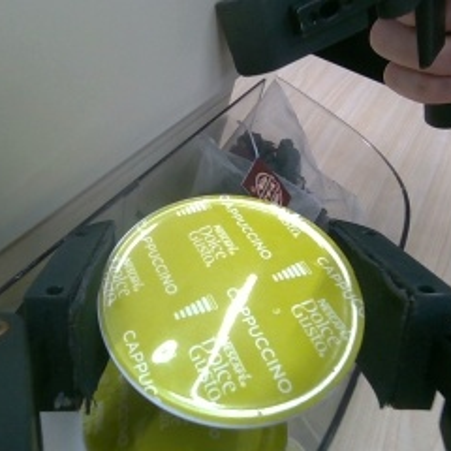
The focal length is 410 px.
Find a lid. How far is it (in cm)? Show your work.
Location: (233, 316)
Opposite edges: (100, 311), (361, 311)
Span in pixels = 361 - 100 = 261 px
True span: about 4.8 cm
Distance = focal length * true span / span in pixels = 410 * 4.8 / 261 = 7.5 cm
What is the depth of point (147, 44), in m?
0.102
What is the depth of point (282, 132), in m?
0.173
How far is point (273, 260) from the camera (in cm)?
7.7
